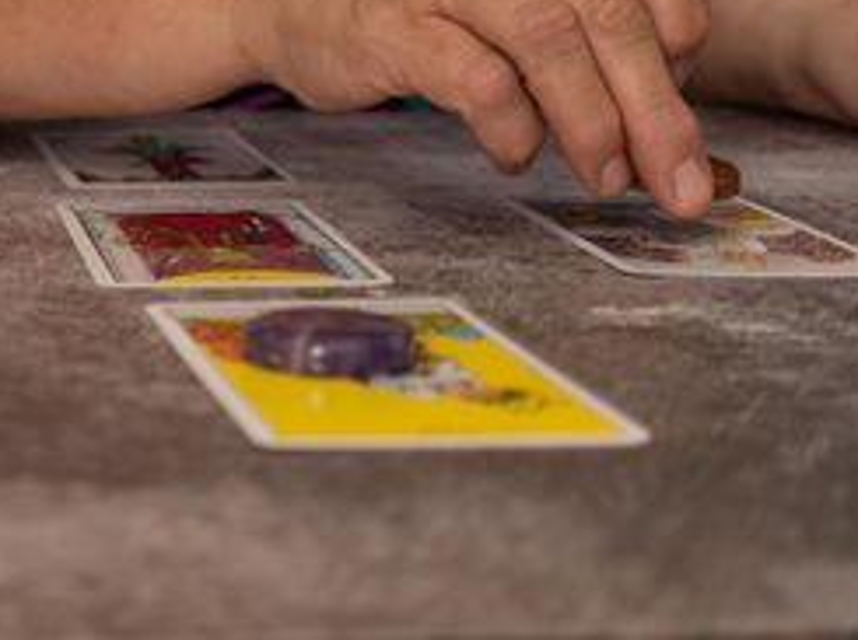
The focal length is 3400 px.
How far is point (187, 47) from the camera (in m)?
1.064
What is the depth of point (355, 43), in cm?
99.2
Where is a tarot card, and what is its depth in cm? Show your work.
Location: (400, 403)
Endpoints: (173, 347), (642, 428)
Span in the image = √((642 − 173)² + (428 − 347)²) = 476 px
Real span ≈ 11.2 cm
Distance = focal length × real span ÷ span in the image = 3400 × 11.2 ÷ 476 = 80.0 cm
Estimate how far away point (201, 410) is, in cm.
79.2
